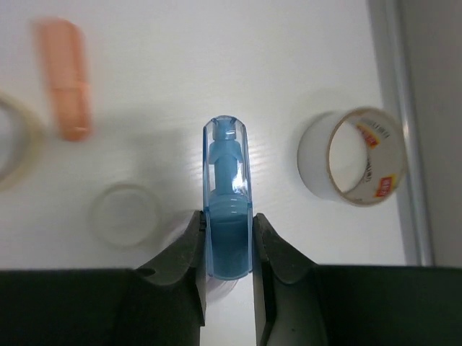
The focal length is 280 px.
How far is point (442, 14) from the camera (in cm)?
30.4
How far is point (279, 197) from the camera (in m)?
0.277
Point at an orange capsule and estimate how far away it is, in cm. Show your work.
Position in the image: (60, 39)
Edge pixels: (55, 18), (81, 140)
Size in the image = sqrt((81 - 55)**2 + (140 - 18)**2) = 125 px
Actual size ~ 9.6 cm
Depth = focal length * actual size / size in the image = 280 * 9.6 / 125 = 21.5 cm
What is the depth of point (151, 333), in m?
0.052
